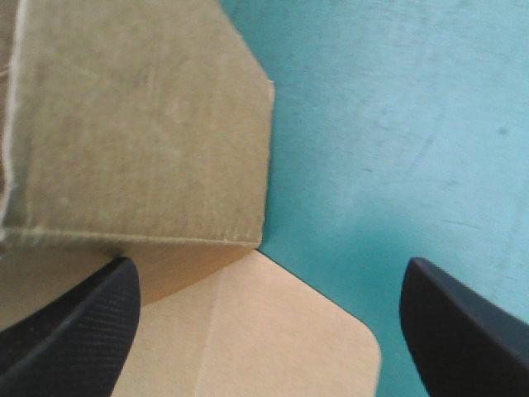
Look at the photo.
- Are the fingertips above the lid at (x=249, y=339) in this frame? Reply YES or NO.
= YES
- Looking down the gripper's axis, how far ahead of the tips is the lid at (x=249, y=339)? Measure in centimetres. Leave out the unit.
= 9.4
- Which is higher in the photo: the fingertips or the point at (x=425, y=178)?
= the point at (x=425, y=178)
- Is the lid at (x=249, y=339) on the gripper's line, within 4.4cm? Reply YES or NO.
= NO
